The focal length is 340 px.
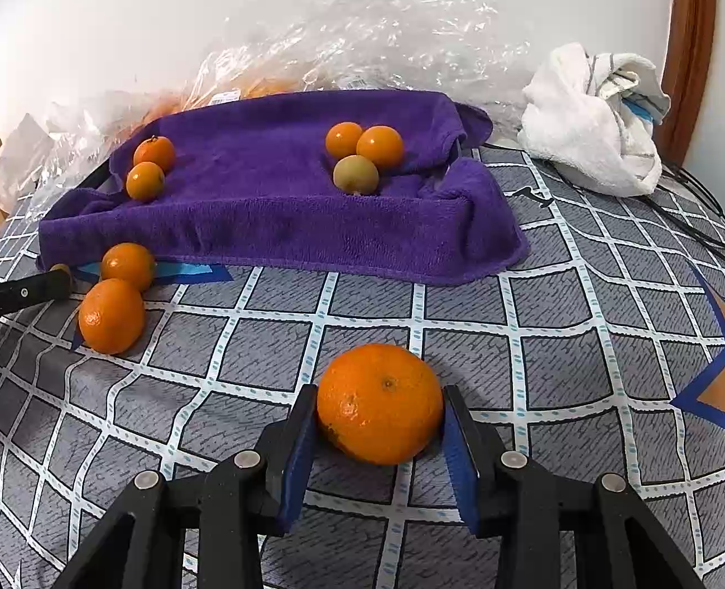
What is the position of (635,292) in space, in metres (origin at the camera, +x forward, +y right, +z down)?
(0.147, 0.151, -0.003)

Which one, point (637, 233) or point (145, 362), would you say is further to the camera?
point (637, 233)

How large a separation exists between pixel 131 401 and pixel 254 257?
0.10m

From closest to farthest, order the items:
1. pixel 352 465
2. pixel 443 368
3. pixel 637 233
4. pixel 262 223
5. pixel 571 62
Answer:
pixel 352 465 → pixel 443 368 → pixel 262 223 → pixel 637 233 → pixel 571 62

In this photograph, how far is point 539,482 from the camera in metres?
0.06

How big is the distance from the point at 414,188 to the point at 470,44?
0.27 m

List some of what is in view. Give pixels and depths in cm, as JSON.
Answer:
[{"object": "purple towel", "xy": [284, 218], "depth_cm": 16.1}, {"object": "large orange", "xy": [380, 403], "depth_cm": 9.8}]

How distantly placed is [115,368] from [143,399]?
3.0 cm

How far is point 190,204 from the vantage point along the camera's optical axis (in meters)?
0.16

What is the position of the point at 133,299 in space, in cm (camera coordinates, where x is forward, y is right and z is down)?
(14.7, -11.7, 0.1)

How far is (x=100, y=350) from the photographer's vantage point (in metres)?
0.14

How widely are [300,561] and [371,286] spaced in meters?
0.12

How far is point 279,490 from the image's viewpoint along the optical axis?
0.223 ft

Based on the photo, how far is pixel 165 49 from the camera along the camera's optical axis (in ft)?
1.25

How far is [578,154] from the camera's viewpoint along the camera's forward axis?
0.20 metres

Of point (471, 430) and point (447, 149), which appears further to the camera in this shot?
point (447, 149)

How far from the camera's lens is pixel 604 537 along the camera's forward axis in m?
0.04

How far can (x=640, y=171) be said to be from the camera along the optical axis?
0.639 ft
